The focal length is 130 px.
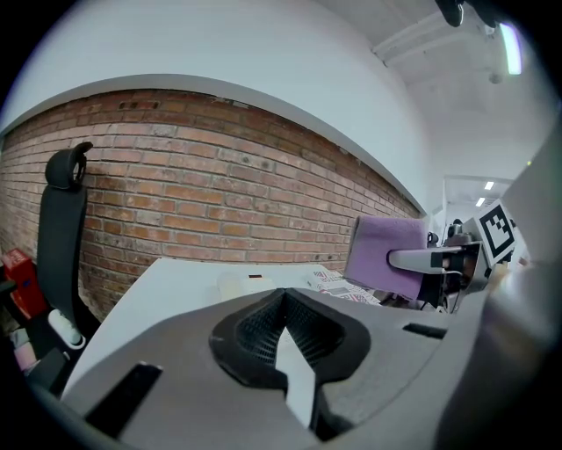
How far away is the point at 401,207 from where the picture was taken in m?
1.197

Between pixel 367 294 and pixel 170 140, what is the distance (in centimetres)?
94.8

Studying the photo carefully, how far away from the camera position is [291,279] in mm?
533

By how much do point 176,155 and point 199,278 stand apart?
46.8cm

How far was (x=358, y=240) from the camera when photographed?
17.9 cm

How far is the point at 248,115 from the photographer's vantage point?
47.1 cm

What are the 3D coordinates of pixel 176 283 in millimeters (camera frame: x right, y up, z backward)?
(-329, -184, -327)

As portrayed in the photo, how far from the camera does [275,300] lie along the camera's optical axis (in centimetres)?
8.9

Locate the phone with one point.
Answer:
(241, 283)

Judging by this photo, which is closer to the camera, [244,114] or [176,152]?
[176,152]

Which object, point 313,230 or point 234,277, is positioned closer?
point 234,277

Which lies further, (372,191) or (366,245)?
(372,191)

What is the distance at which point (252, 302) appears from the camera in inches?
3.20

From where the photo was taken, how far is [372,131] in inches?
23.62

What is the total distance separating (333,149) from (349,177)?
0.673ft

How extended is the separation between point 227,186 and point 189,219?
202mm

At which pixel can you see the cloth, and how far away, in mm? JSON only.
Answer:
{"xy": [382, 258], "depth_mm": 164}

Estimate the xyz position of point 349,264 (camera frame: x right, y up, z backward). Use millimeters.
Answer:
(106, -63, -189)

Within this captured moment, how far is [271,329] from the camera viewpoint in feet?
0.270
